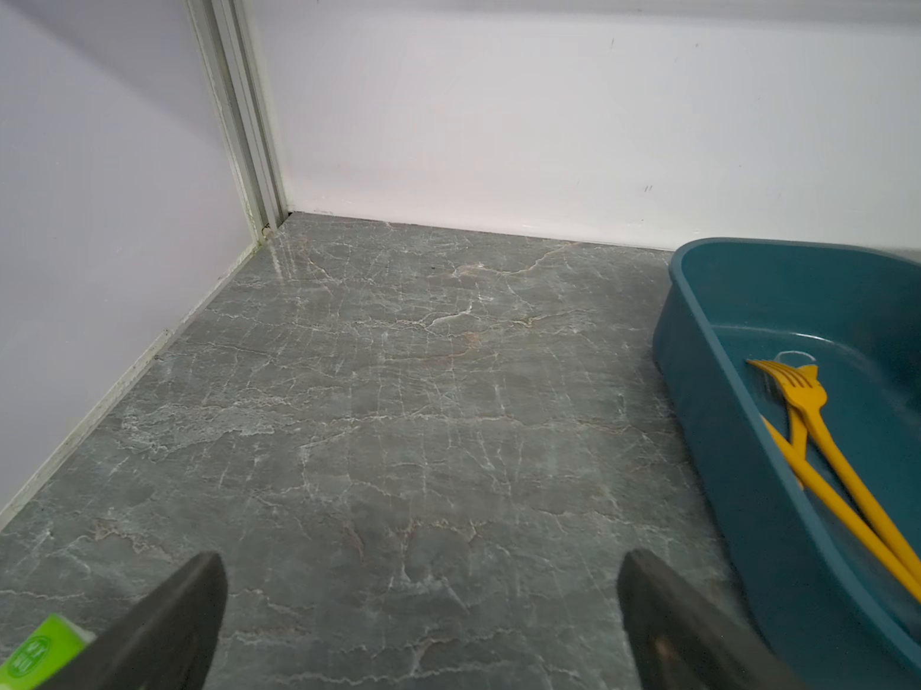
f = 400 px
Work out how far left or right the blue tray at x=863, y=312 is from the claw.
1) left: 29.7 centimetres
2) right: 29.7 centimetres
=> 2) right: 29.7 centimetres
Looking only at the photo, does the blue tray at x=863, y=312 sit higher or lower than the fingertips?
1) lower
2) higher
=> 2) higher
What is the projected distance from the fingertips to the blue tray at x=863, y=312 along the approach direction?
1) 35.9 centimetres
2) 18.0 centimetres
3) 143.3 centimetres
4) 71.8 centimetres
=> 2) 18.0 centimetres
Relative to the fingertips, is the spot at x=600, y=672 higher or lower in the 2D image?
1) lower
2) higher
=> 1) lower
